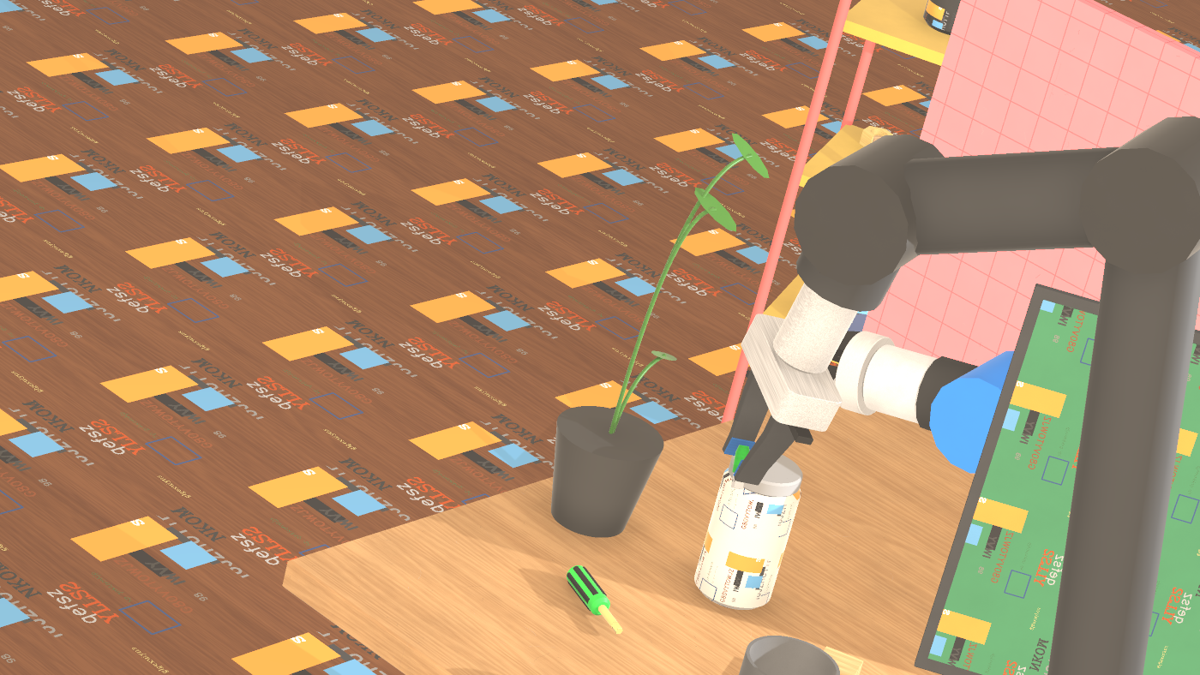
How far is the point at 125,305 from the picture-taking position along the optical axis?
5.05m

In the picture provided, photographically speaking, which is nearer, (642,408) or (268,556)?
(268,556)

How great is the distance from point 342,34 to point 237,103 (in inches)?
18.04

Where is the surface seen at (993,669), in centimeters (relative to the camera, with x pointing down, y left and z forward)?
(27.8, -32.9, 283.4)

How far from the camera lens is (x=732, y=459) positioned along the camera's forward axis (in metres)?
3.11

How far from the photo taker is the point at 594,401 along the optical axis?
5.13 metres

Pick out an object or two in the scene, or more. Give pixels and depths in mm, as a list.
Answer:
- jar (748, 537): 3106 mm

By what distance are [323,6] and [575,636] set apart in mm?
3473

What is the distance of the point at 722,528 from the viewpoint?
3.12m

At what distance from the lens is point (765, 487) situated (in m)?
3.09

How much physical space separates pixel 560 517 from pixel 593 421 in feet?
0.32

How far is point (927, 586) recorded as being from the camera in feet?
10.74

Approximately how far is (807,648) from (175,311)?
7.635 feet

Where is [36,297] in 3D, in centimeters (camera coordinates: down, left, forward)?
(-5.9, 83.4, 500.5)

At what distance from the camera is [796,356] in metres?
2.58

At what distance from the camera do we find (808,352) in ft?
8.45

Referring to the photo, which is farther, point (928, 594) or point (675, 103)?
point (675, 103)

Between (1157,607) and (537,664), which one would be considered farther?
(537,664)
